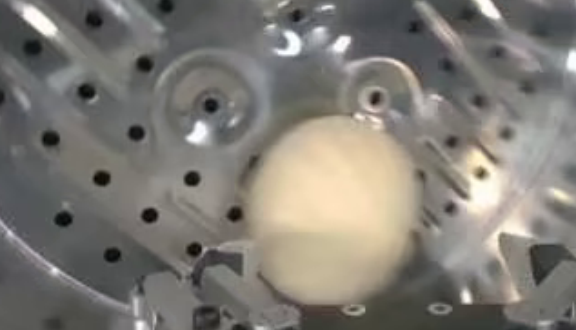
Work out how far point (516, 193) is from the camera's viewpoint. In inches, please. Roughly 10.9 inches.
Check: point (320, 167) nearer than 5 inches to camera? Answer yes or no. No.
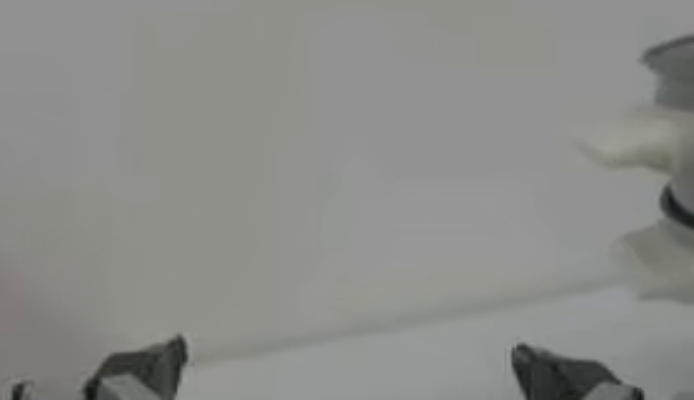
Work out how far point (113, 348) is from the camera's viewpoint. In inches, please. Roughly 29.4 inches.
Check: point (540, 328) nearer than 40 inches to camera? Answer yes or no. Yes.
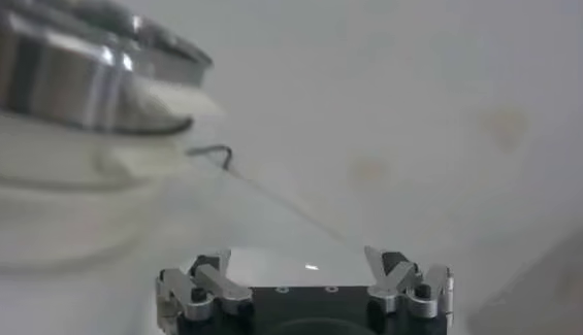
Work out how far point (461, 168) is from the camera's viewpoint. In inches, please. Roughly 21.5 inches.
Check: point (412, 210) nearer than 50 inches to camera? Answer yes or no. Yes.
